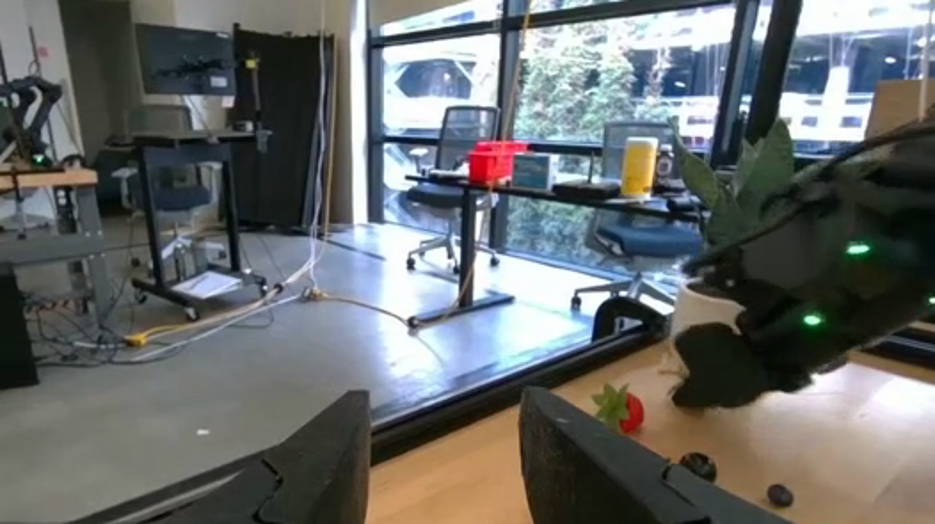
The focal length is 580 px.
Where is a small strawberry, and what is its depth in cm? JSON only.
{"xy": [623, 409], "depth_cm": 46.4}
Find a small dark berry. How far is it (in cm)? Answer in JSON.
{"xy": [779, 494], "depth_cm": 38.5}
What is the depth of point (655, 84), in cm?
329.4
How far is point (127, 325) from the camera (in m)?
2.913
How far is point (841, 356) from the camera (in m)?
0.397
